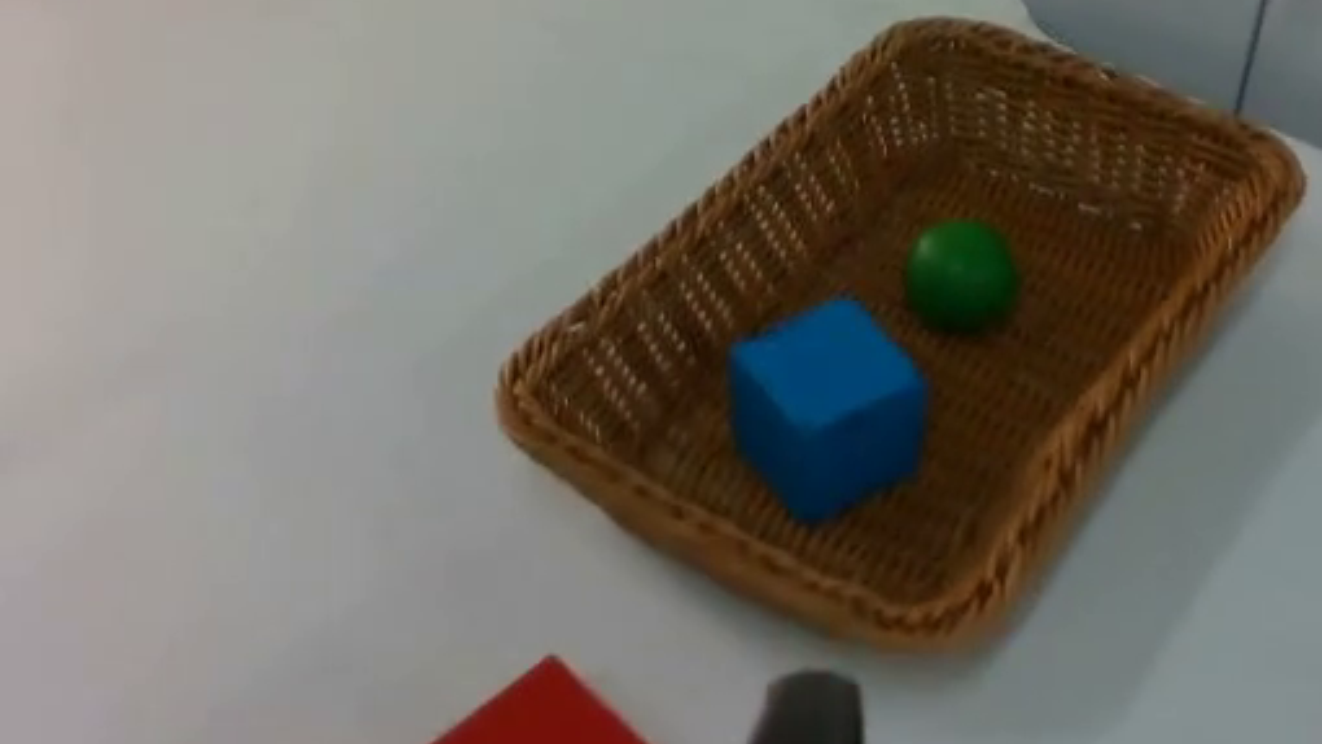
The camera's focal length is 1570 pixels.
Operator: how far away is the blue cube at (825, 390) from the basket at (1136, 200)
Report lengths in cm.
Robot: Around 20.5 cm
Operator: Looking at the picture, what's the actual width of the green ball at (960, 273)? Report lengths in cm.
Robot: Around 4.3 cm
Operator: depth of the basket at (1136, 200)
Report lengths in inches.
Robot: Around 26.4 in
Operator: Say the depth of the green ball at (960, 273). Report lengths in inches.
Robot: Around 23.7 in
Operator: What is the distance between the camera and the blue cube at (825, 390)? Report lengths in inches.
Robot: Around 21.0 in
